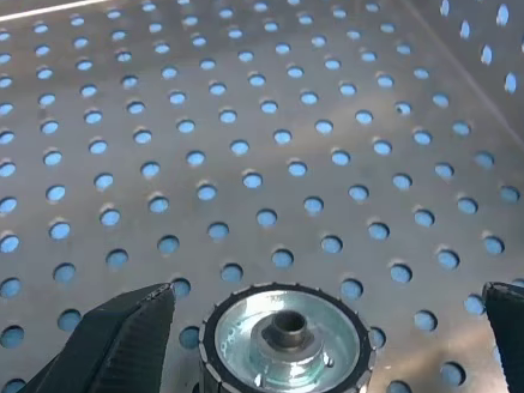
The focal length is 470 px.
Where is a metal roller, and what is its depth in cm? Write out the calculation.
Pixel: (288, 356)
Edge pixels: (202, 378), (369, 378)
Span in pixels = 369 - 202 = 167 px
Real span ~ 3.3 cm
Distance from the camera = focal length * real span / span in pixels = 470 * 3.3 / 167 = 9.3 cm
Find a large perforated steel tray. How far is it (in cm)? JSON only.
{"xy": [391, 134], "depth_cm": 16.8}
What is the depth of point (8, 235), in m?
0.143
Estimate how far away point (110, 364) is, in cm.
6.8
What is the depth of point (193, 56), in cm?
19.1
